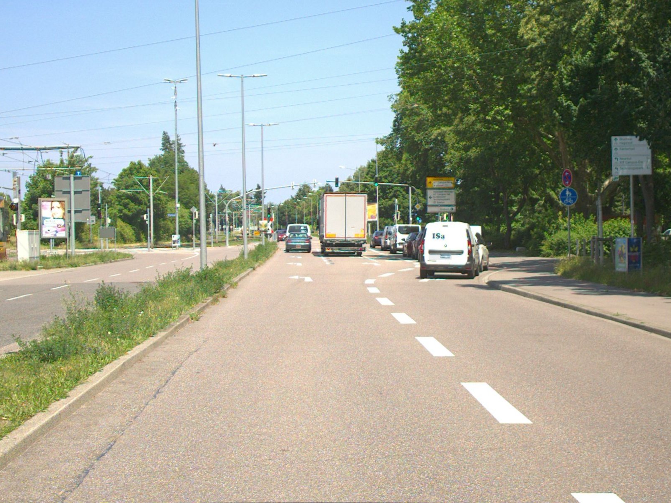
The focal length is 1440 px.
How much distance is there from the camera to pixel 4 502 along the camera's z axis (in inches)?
316

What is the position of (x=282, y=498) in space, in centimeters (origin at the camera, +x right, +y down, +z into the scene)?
(-31, 140, 822)

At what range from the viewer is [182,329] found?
20.9 meters

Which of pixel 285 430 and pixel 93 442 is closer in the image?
pixel 93 442

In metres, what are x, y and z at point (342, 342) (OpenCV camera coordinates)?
(0.10, 1.24, 19.70)

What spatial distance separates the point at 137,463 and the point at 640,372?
7827 mm

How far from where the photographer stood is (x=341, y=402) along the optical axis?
12.8 meters

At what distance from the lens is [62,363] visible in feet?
49.8

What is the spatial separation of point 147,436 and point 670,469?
3.78 meters

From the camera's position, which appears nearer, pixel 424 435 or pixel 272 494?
pixel 272 494

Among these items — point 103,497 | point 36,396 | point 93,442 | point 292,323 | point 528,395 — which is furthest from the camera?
point 292,323

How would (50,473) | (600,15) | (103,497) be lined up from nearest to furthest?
(103,497), (50,473), (600,15)

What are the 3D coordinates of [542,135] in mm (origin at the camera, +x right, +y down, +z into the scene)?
(10837, -6049, 75644)

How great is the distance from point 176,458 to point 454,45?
2439 inches

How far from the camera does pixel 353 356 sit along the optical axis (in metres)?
17.5

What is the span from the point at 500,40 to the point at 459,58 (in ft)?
14.6

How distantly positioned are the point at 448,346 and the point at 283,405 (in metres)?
6.63

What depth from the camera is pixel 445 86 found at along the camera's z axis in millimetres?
72314

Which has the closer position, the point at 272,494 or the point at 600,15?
the point at 272,494

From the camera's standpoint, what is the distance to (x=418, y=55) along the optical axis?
78236mm

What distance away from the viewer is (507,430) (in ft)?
36.7

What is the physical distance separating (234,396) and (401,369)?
308 centimetres

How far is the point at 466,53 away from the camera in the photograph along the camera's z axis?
70.4 metres
